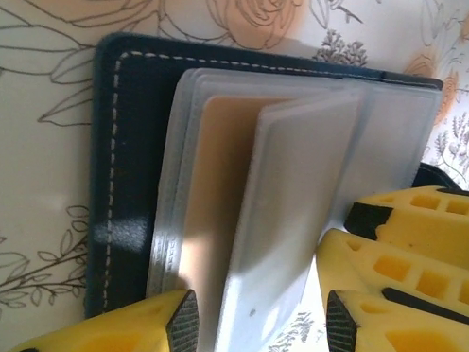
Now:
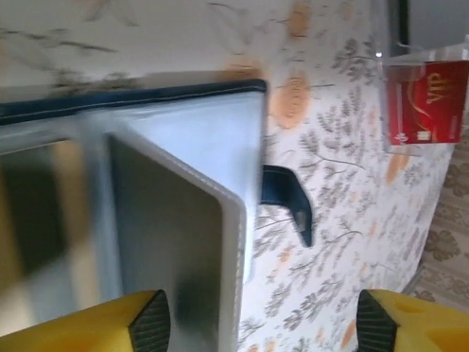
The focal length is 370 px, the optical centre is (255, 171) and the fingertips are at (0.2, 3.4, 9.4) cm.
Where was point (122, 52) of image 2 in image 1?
[365, 24]
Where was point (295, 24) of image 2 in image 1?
[466, 26]
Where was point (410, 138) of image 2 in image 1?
out of view
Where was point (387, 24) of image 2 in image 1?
out of view
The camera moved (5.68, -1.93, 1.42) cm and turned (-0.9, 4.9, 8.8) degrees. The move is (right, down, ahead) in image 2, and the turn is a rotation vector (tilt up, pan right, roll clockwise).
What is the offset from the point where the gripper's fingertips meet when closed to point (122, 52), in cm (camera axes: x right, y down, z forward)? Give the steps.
In image 1: (365, 24)
Lens distortion: small
Corrected for the turn = (365, 24) rotated by (0.9, -4.9, -8.8) degrees = (308, 8)
Disparity in x = 308 − 122 = 186 px
Pixels from centre = 308 − 255 = 53 px
Depth = (focal length × move right − pixels from centre × move ahead) ÷ disparity = (370 × 5.68 − 53 × 1.42) ÷ 186 = (2101.6 − 75.26) ÷ 186 = 2026.34 ÷ 186 = 10.9 cm
Right of the camera = (x − centre x) × depth ÷ focal length = (122 − 255) × 10.9 ÷ 370 = -3.9 cm
Down from the camera = (y − centre y) × depth ÷ focal length = (52 − 171) × 10.9 ÷ 370 = -3.5 cm
From the fingertips = (right, down, depth) − fingertips = (-3.9, -3.5, 10.9) − (0.2, 3.4, 9.4) = (-4.1, -6.9, 1.5) cm
Between the fingers? no
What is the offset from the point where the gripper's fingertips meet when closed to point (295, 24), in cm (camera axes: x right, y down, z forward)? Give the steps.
In image 1: (466, 26)
Lens distortion: small
Corrected for the turn = (466, 26) rotated by (0.9, -4.9, -8.8) degrees = (404, -2)
Disparity in x = 404 − 295 = 109 px
Pixels from centre = 404 − 255 = 149 px
Depth = (focal length × move right − pixels from centre × move ahead) ÷ disparity = (370 × 5.68 − 149 × 1.42) ÷ 109 = (2101.6 − 211.58) ÷ 109 = 1890.02 ÷ 109 = 17.3 cm
Right of the camera = (x − centre x) × depth ÷ focal length = (295 − 255) × 17.3 ÷ 370 = 1.9 cm
Down from the camera = (y − centre y) × depth ÷ focal length = (24 − 171) × 17.3 ÷ 370 = -6.9 cm
From the fingertips = (right, down, depth) − fingertips = (1.9, -6.9, 17.3) − (0.2, 3.4, 9.4) = (1.7, -10.3, 7.9) cm
Between the fingers? no
